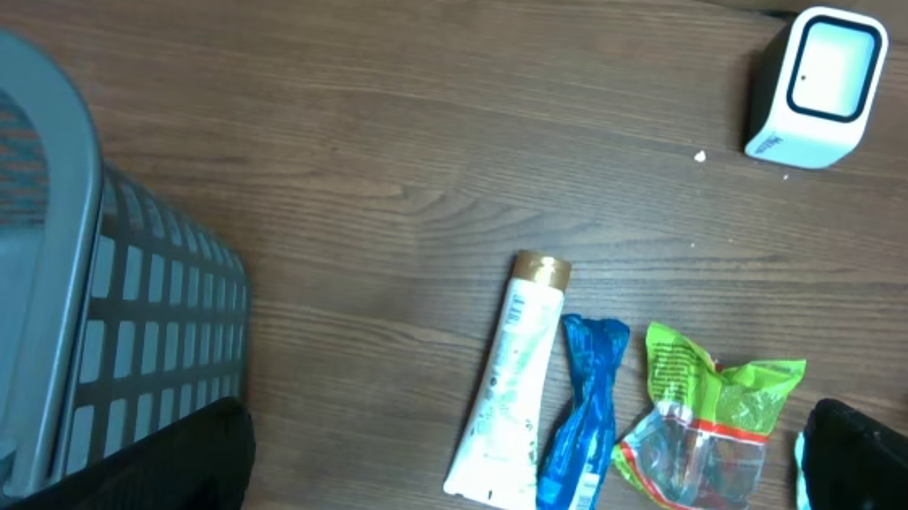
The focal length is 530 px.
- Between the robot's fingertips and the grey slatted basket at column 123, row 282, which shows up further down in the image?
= the robot's fingertips
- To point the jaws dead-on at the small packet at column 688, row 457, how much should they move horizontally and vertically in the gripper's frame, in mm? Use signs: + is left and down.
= (-135, 268)
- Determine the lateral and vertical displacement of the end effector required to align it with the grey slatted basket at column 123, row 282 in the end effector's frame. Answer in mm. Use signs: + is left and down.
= (186, 52)
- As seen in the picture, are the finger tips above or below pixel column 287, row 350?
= below
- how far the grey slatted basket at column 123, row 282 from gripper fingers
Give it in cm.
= 23.9
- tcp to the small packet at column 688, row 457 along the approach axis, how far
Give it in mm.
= 232
